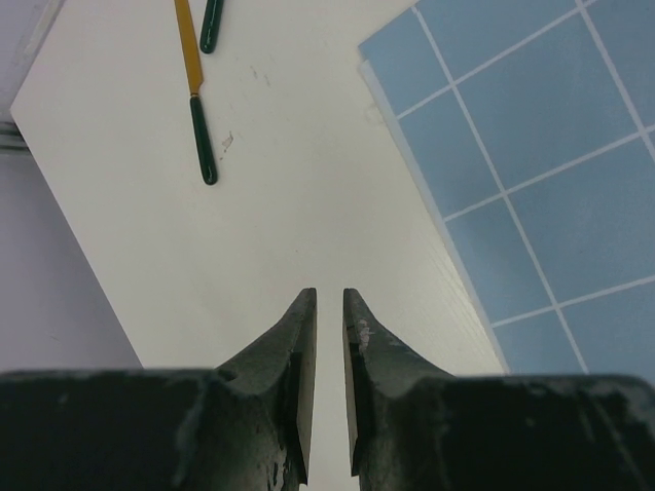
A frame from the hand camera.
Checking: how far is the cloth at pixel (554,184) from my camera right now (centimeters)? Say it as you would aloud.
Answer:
Twenty-five centimetres.
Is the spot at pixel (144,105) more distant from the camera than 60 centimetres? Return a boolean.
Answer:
False
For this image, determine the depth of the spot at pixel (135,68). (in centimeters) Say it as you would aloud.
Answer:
Forty-one centimetres.
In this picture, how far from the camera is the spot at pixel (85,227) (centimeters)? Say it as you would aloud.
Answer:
Forty-nine centimetres.
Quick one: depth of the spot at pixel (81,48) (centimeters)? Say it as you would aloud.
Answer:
Forty-five centimetres.
